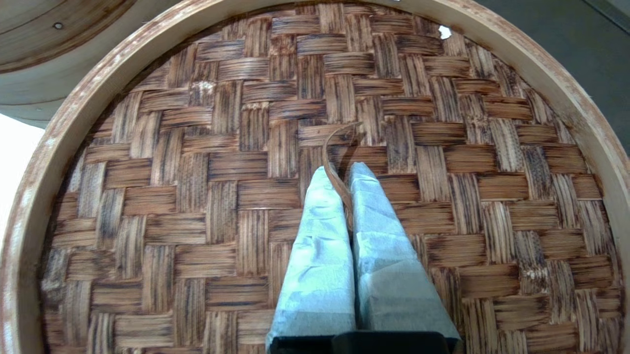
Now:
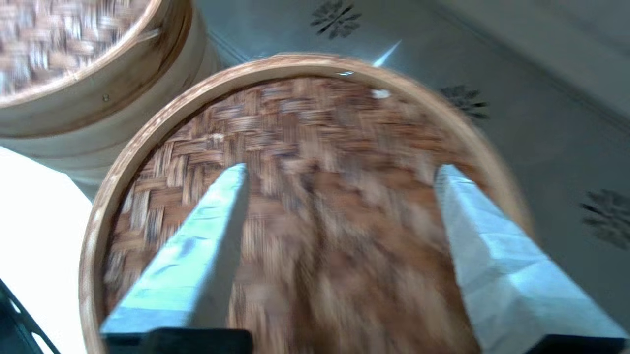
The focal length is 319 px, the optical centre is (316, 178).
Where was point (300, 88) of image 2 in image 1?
[329, 18]
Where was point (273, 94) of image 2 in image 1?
[288, 25]
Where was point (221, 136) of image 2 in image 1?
[210, 86]
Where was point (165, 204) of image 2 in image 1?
[126, 183]
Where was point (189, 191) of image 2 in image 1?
[161, 165]
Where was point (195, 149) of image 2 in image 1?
[172, 103]
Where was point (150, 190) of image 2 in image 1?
[107, 160]
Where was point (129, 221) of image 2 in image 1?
[77, 205]
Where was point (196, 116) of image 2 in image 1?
[175, 55]
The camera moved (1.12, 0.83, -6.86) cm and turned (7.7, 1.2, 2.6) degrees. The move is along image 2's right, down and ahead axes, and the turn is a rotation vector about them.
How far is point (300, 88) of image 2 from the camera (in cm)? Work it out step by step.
Same point in image 1: (329, 18)
Lens distortion: small
Without the rotation = (329, 18) rotated by (-7.7, -1.2, -2.6) degrees = (316, 68)
Shift in y = 68 - 88 = -20 px
Pixels from centre = 68 - 178 = -110 px
Depth = (focal length × move down - pixels from centre × move ahead) / shift = (319 × 0.83 - (-110) × (-6.86)) / (-20) = (264.77 - 754.6) / (-20) = -489.83 / (-20) = 24.5 cm
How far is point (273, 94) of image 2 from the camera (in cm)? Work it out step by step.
Same point in image 1: (288, 25)
Lens distortion: small
Without the rotation = (288, 25) rotated by (-7.7, -1.2, -2.6) degrees = (277, 76)
Shift in y = 76 - 94 = -18 px
Pixels from centre = 76 - 178 = -102 px
Depth = (focal length × move down - pixels from centre × move ahead) / shift = (319 × 0.83 - (-102) × (-6.86)) / (-18) = (264.77 - 699.72) / (-18) = -434.95 / (-18) = 24.2 cm
